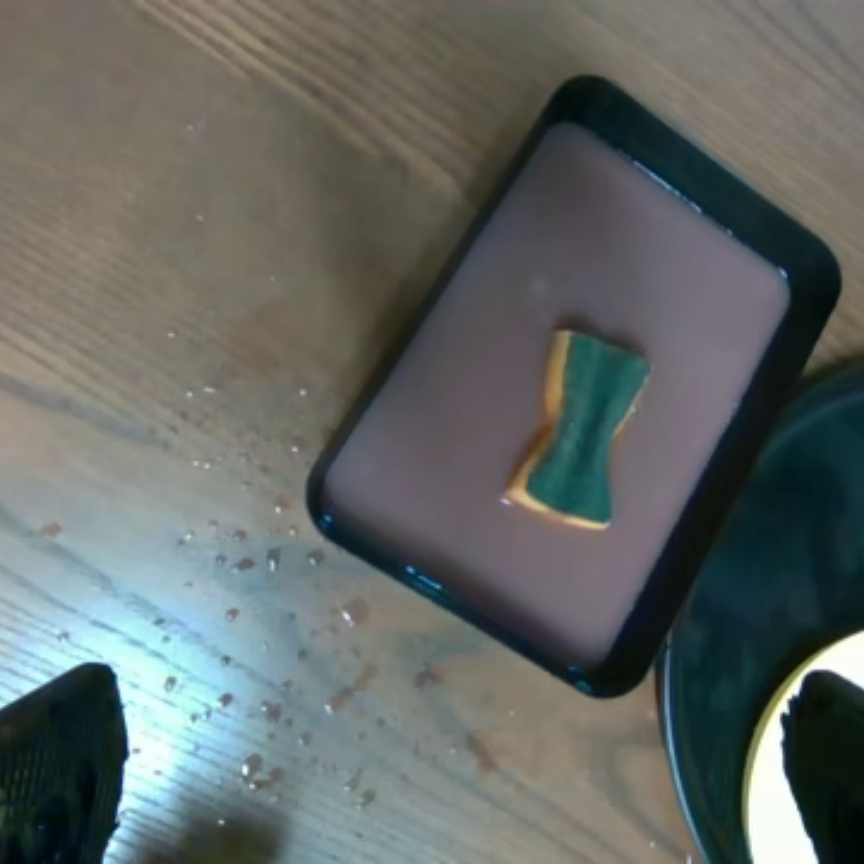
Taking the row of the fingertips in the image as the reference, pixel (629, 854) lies below it.
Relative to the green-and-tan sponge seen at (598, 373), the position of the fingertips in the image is lower.
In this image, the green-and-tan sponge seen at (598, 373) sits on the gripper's right.
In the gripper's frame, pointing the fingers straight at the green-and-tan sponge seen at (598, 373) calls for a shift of 7.3 centimetres to the right and 7.5 centimetres down.
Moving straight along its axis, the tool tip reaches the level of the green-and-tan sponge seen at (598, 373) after 30.0 centimetres.
